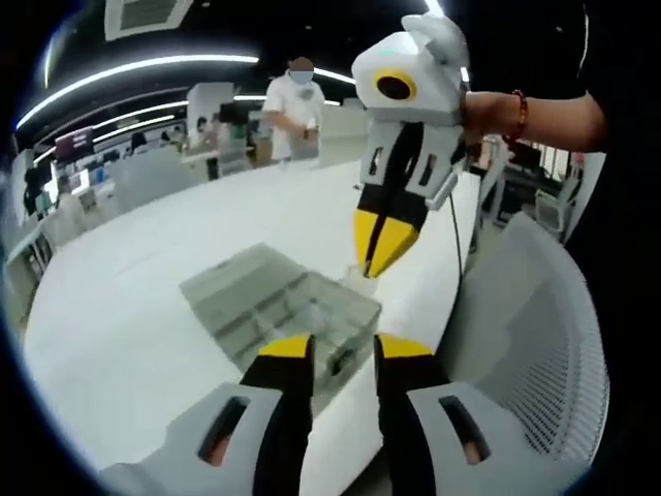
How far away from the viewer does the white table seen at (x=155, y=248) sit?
0.4 meters
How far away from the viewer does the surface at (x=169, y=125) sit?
3.2 meters
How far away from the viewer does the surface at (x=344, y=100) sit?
4.2 meters
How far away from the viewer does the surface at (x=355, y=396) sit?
0.2 meters
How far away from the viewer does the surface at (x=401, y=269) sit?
0.4 meters
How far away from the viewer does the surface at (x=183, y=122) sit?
3.4 meters
